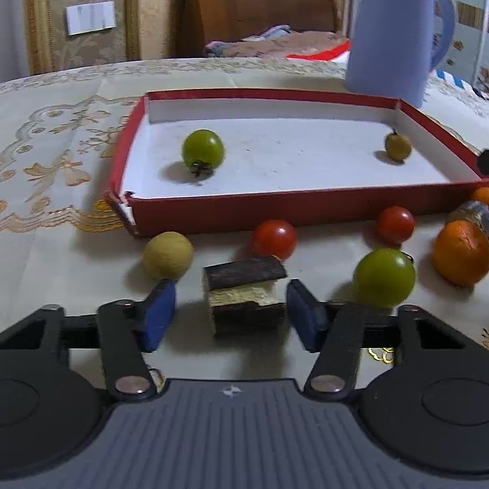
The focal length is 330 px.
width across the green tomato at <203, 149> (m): 0.035
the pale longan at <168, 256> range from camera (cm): 17.0
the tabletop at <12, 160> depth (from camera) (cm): 28.2
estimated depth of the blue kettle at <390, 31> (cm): 42.8
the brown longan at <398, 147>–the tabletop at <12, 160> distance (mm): 386
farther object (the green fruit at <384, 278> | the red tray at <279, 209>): red tray
